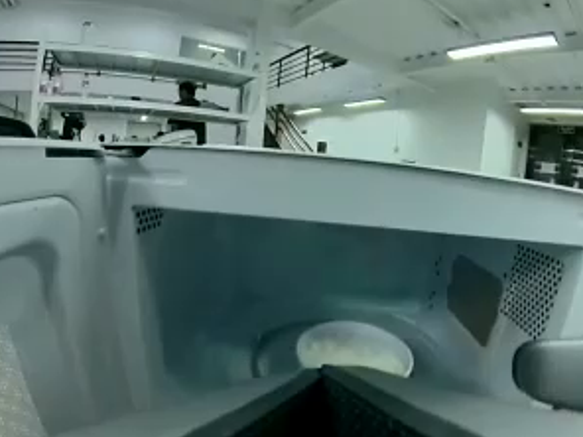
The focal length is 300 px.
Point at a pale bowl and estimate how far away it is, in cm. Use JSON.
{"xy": [357, 349], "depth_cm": 26.4}
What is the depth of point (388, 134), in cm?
584.5
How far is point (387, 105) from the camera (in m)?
5.717
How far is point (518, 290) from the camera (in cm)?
22.3
